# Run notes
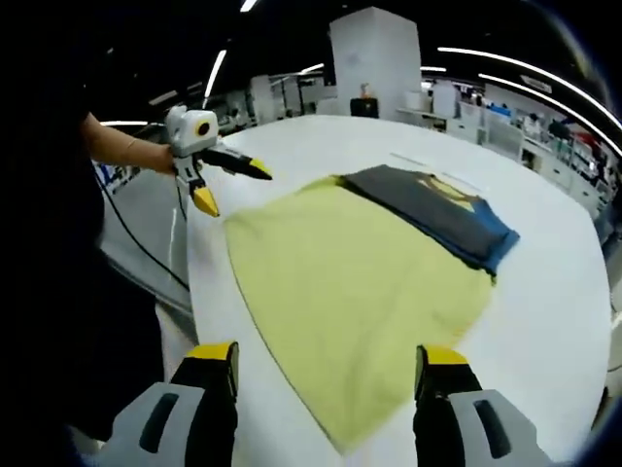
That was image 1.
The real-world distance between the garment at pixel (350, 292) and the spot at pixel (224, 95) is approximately 607.2 centimeters.
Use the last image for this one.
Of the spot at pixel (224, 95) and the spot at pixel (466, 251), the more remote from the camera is the spot at pixel (224, 95).
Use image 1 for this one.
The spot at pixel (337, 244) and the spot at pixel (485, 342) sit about 21.1 centimeters from each other.
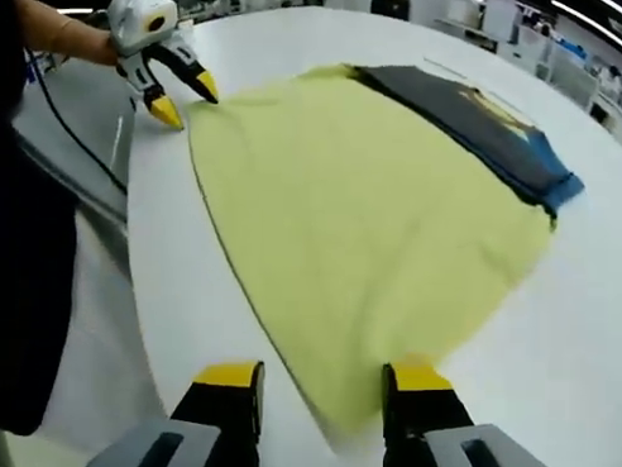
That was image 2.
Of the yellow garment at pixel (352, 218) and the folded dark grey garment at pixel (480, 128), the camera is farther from the folded dark grey garment.
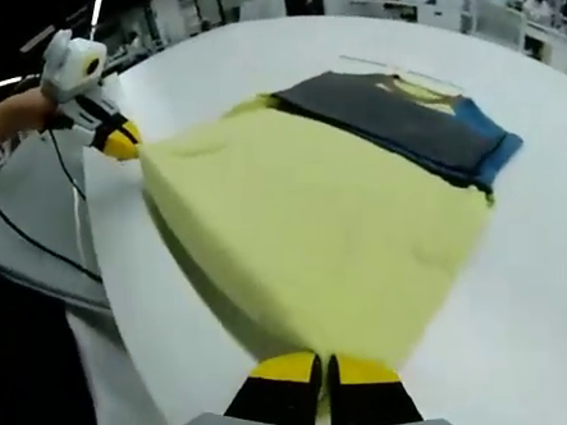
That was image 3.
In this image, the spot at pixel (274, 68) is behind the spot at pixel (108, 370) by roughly 35.3 centimeters.
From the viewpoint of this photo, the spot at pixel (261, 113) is 36.8 centimeters away.
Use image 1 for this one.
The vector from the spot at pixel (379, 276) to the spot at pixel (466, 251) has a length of 12.7 centimeters.
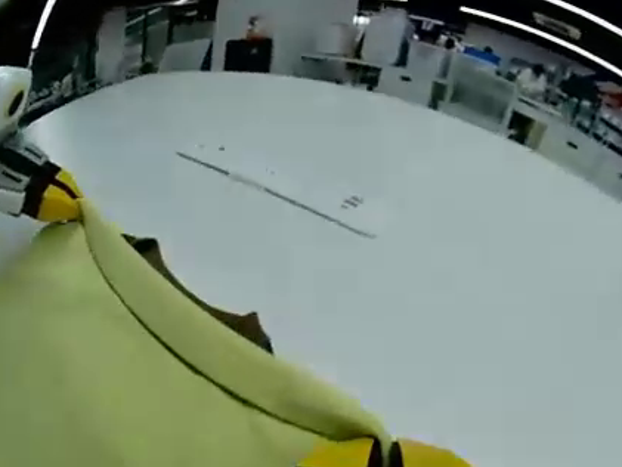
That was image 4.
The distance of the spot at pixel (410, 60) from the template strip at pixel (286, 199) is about 220.1 centimeters.
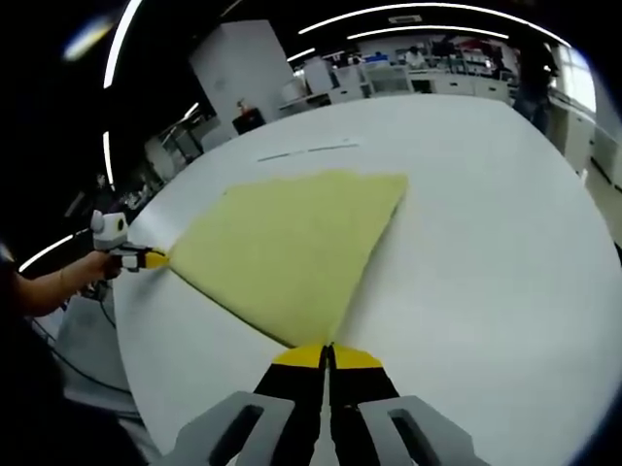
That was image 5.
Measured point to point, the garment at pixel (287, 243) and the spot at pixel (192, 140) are 590.3 centimeters apart.
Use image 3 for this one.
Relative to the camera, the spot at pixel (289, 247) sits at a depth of 19.4 centimeters.
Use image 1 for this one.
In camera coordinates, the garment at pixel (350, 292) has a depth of 20.9 centimeters.
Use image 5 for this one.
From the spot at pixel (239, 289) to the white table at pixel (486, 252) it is 23.2 centimeters.
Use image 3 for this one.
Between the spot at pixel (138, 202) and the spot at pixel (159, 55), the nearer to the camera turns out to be the spot at pixel (138, 202).
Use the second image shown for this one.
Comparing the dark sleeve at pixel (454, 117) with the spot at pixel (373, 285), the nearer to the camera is the spot at pixel (373, 285).
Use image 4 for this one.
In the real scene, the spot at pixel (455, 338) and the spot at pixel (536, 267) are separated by 13.7 centimeters, point to point.
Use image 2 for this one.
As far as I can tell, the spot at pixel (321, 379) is 11.4 centimeters from the camera.
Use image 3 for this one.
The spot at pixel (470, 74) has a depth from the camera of 39.3 centimeters.
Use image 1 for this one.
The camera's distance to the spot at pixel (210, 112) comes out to 22.6 centimeters.
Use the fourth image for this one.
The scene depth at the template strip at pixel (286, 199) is 28.1 centimeters.
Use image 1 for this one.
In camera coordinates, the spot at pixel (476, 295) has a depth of 17.9 centimeters.
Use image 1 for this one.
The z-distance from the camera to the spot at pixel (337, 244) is 26.5 centimeters.
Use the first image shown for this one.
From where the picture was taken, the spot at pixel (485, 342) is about 13.9 centimeters away.
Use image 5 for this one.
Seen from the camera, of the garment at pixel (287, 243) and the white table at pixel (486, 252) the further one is the garment.
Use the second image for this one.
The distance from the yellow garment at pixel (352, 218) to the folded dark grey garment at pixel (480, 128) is 22.2 centimeters.
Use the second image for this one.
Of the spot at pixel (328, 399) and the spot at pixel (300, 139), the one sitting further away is the spot at pixel (300, 139).
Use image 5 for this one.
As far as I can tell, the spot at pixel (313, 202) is 25.0 centimeters from the camera.
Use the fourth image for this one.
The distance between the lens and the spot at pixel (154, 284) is 16.1 centimeters.
